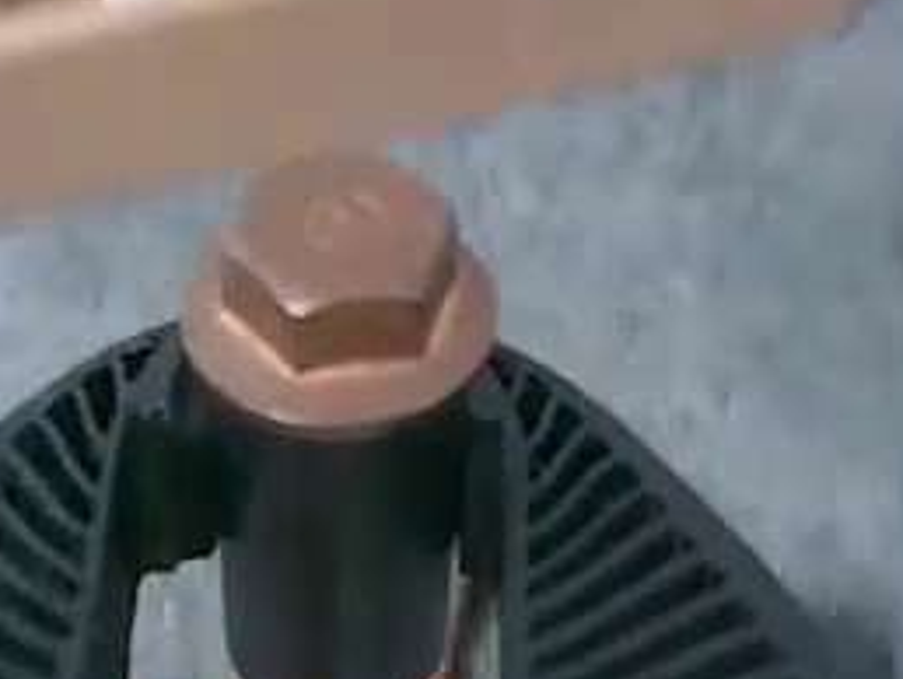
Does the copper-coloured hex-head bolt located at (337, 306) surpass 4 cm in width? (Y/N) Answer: N
